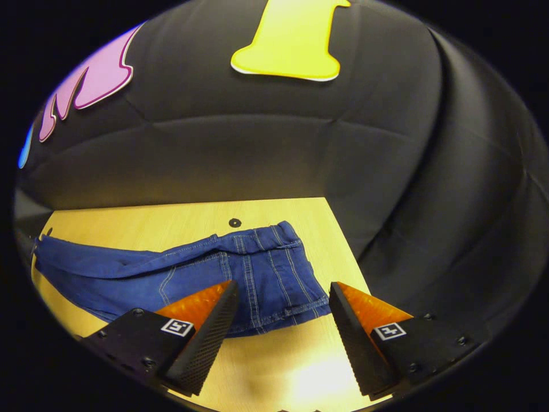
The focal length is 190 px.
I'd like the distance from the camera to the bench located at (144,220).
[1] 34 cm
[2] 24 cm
1
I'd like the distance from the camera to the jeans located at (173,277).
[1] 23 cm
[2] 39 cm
1
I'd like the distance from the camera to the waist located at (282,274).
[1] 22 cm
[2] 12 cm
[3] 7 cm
1
